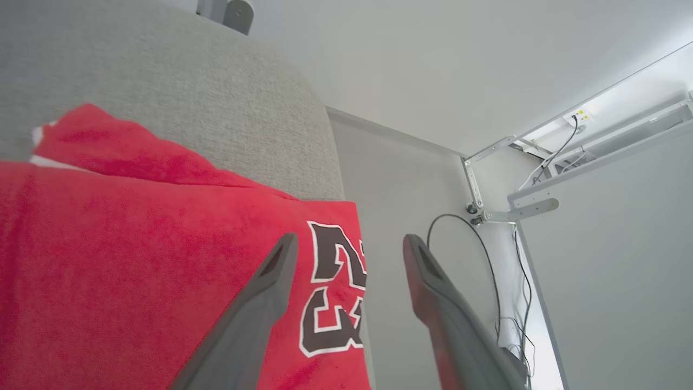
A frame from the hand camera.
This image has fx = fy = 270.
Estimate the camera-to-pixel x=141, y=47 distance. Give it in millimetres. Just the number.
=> 207
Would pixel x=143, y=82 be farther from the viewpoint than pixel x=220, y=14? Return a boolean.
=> false
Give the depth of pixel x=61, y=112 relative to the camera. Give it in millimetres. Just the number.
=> 157
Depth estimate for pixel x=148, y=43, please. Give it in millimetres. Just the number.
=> 211
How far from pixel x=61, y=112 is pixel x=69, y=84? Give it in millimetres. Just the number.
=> 23
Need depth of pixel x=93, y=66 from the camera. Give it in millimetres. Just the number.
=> 179
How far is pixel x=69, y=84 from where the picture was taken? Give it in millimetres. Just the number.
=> 166
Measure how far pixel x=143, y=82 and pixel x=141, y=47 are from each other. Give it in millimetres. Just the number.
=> 36
